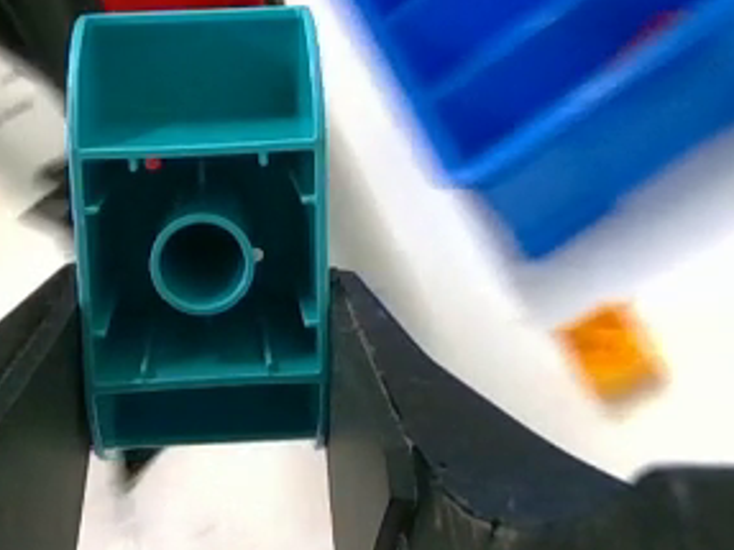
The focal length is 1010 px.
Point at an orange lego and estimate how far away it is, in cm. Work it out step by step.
Location: (617, 359)
Opposite edges: (591, 315), (635, 390)
Apparent span = √((635 − 591)² + (390 − 315)²) = 87 px
Physical span ≈ 3.7 cm
Distance from the camera = focal length × physical span / apparent span = 1010 × 3.7 / 87 = 43.0 cm
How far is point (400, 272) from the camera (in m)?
0.574
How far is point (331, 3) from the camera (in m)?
0.777
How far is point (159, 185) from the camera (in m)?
0.131
